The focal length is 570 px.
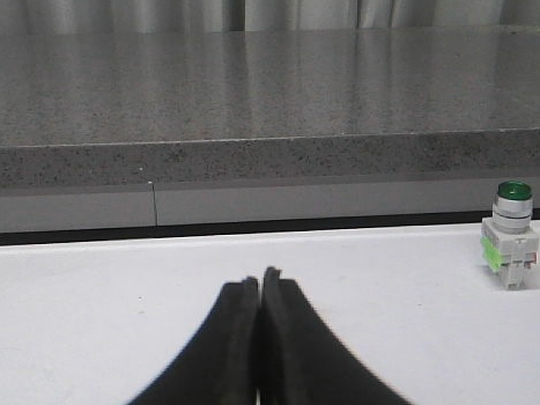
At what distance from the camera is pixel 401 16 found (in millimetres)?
1085

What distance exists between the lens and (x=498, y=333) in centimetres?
40.8

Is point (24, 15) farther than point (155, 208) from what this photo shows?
Yes

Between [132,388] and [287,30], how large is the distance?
2.857 feet

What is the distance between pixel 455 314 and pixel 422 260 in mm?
77

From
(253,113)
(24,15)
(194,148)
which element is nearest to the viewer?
(194,148)

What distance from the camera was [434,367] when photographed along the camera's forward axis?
37.8 cm

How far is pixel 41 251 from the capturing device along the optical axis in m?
0.518

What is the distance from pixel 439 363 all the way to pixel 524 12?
1.024m

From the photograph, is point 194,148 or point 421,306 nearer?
point 421,306

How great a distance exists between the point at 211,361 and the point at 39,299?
40.5 centimetres

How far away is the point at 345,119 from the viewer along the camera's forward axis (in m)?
0.548

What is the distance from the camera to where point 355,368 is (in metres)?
0.084

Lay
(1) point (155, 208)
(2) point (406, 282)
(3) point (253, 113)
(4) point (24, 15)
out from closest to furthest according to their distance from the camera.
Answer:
(2) point (406, 282), (1) point (155, 208), (3) point (253, 113), (4) point (24, 15)

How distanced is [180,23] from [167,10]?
0.037 metres

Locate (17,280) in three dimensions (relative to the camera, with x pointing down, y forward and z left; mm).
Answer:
(65, 474, 211)

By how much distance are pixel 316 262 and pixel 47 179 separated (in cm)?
24.8

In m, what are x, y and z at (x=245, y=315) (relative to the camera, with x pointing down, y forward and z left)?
(0.021, 0.106, 0.005)

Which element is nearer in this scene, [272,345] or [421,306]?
[272,345]

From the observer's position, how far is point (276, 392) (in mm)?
92

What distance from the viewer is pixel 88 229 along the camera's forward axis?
1.774 feet

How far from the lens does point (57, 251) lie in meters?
0.518

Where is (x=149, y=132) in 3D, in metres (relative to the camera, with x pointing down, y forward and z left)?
(-0.065, 0.519, 0.111)
